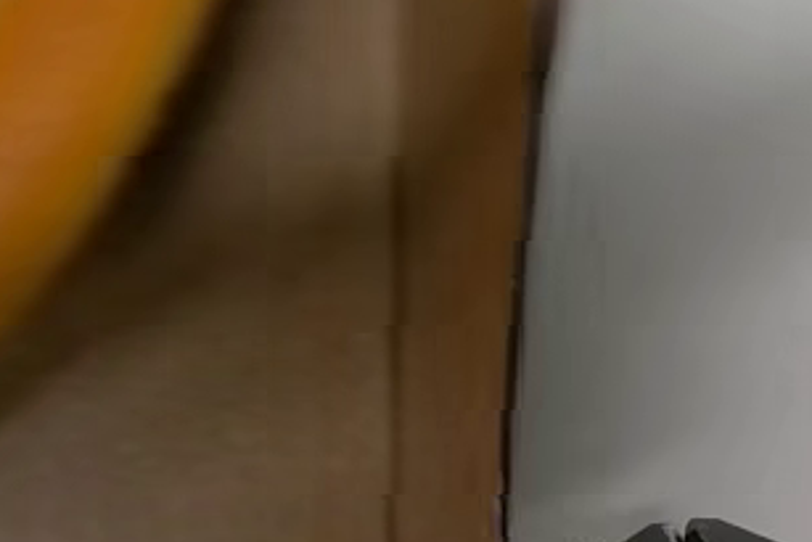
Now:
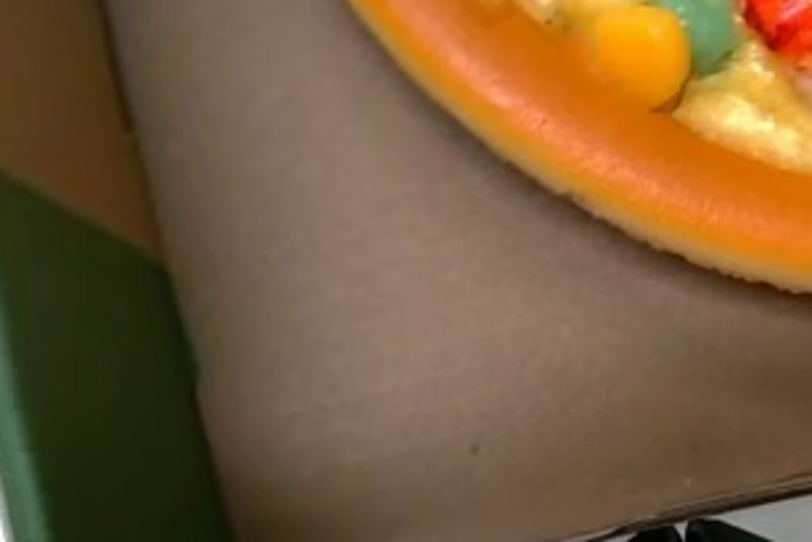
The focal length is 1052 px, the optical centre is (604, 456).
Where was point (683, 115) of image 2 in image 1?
out of view
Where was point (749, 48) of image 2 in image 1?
out of view
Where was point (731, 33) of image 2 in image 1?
out of view
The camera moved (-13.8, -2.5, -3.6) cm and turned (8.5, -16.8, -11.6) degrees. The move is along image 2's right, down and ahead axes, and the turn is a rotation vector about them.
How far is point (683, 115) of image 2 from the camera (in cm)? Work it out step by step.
Same point in image 1: out of view, so can't triangulate
Depth ≈ 11.8 cm
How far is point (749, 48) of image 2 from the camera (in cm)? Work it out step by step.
Same point in image 1: out of view, so can't triangulate
Depth ≈ 11.7 cm
